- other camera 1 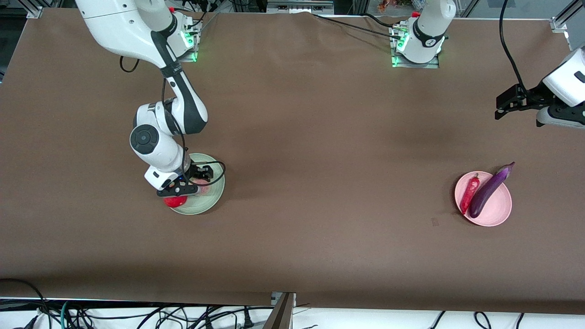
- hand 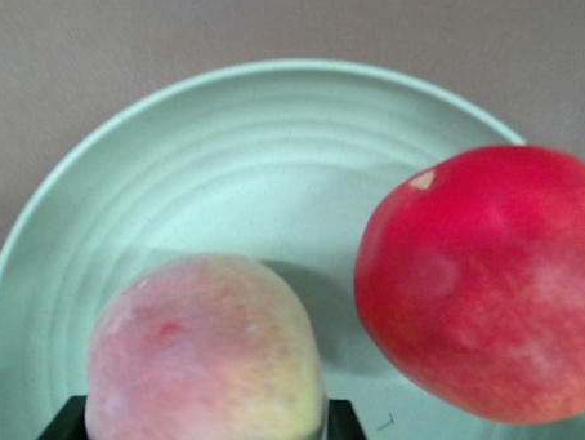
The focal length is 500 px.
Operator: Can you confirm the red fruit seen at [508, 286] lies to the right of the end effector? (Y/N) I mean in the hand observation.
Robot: Y.
